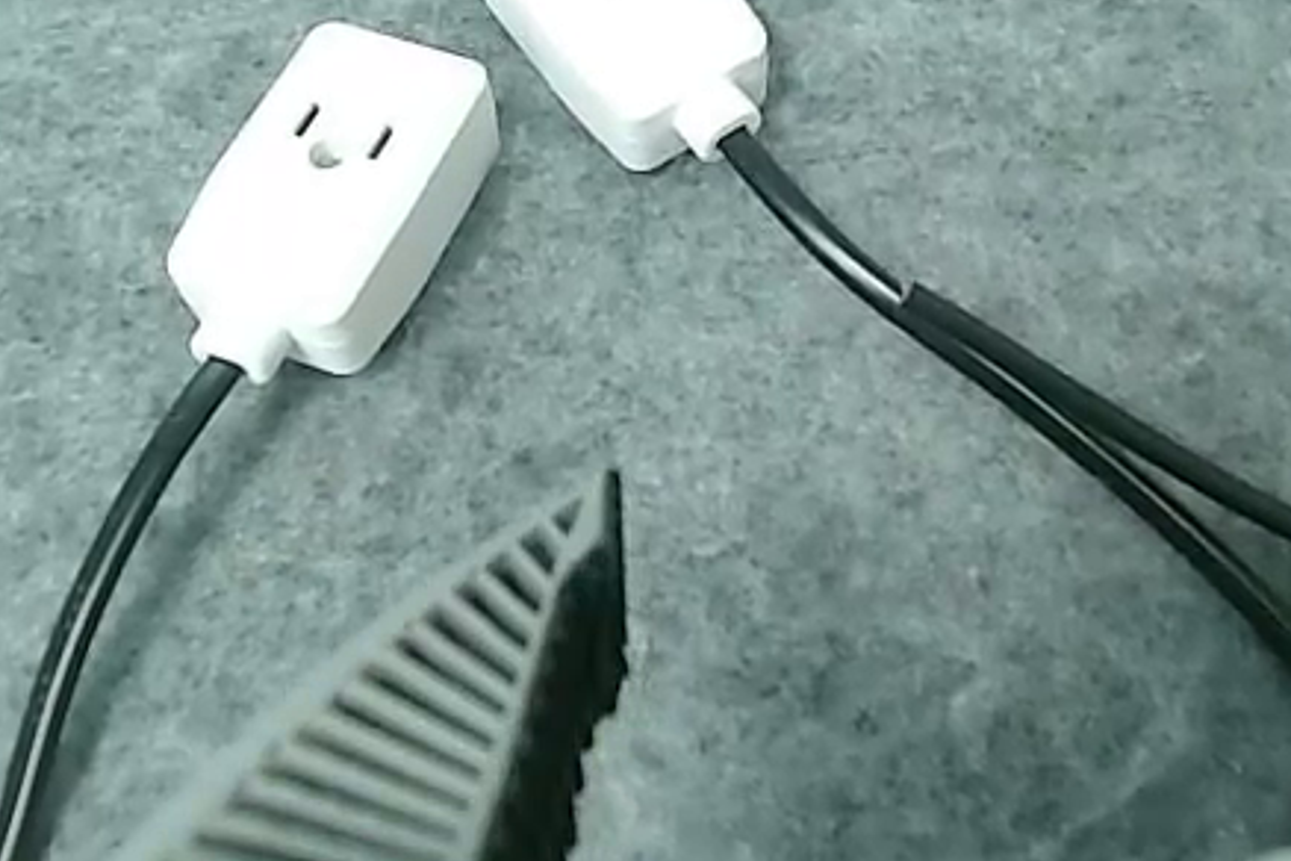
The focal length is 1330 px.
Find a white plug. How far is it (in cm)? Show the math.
Position in the image: (334, 199)
Edges: (239, 363), (421, 49)
Span in the image = √((421 - 239)² + (363 - 49)²) = 363 px
Real span ≈ 5.2 cm
Distance from the camera = focal length · real span / span in the image = 1330 · 5.2 / 363 = 19.1 cm
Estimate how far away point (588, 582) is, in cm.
10.7
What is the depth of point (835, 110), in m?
0.222
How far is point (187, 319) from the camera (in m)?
0.200
